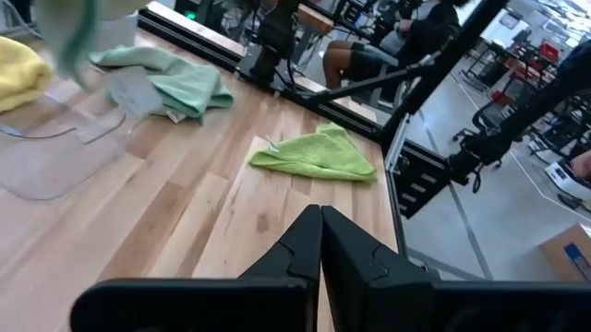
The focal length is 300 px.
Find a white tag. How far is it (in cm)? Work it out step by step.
Location: (132, 90)
Edges: (121, 70), (146, 114)
Apparent span = √((146 - 121)² + (114 - 70)²) = 51 px
True span ≈ 8.8 cm
Distance from the camera = focal length · true span / apparent span = 300 · 8.8 / 51 = 51.8 cm
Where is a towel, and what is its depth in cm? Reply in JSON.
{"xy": [320, 155], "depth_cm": 61.3}
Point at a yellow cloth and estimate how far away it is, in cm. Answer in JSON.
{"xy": [25, 72], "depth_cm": 39.7}
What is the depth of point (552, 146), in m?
4.79
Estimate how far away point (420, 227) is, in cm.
227.6
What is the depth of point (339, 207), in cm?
55.3
